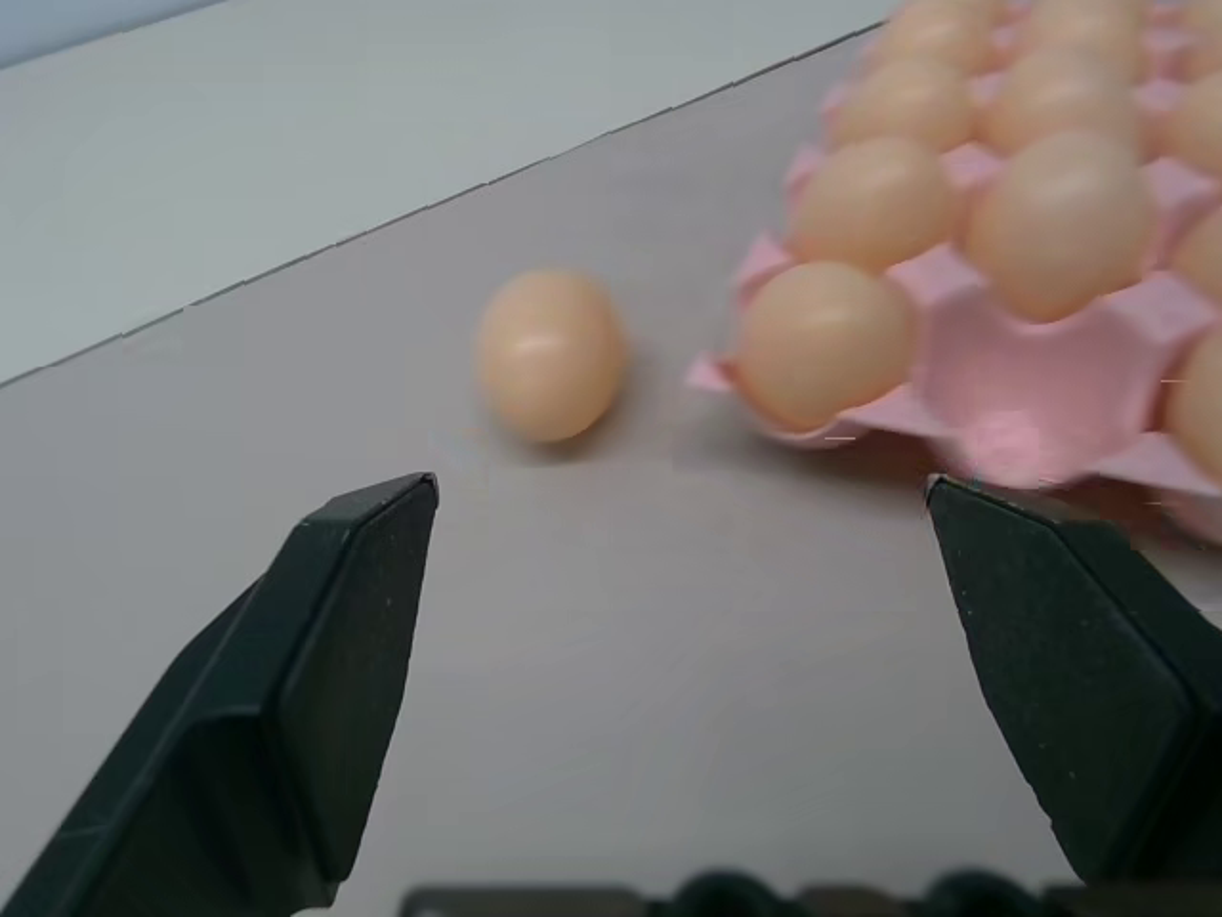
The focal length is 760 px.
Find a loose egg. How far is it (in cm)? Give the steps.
Pixel: (550, 354)
Endpoints: (512, 278), (587, 429)
Size in the image = sqrt((587 - 512)**2 + (429 - 278)**2) = 169 px
Real size ~ 4.0 cm
Depth = focal length * real size / size in the image = 760 * 4.0 / 169 = 18.0 cm
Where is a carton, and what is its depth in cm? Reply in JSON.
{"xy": [1014, 404], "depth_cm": 16.2}
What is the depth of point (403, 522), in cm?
8.8
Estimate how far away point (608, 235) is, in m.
0.25
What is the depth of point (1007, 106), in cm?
19.1
